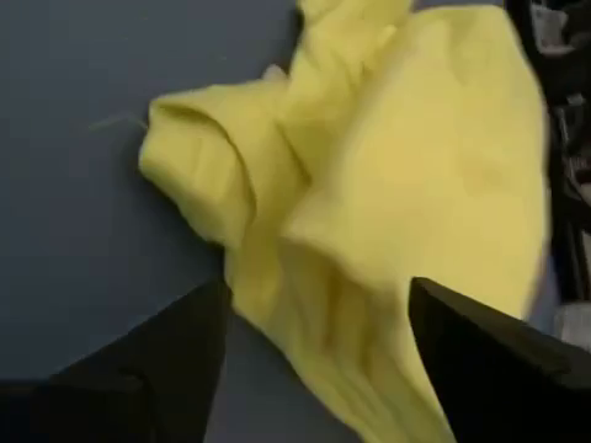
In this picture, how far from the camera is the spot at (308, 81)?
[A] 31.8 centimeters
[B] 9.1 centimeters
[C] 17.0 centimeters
C
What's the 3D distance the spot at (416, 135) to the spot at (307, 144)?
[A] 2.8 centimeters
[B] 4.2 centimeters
B
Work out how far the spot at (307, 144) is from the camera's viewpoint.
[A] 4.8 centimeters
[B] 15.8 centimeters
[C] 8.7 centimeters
B
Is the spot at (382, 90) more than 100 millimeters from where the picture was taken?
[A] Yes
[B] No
A
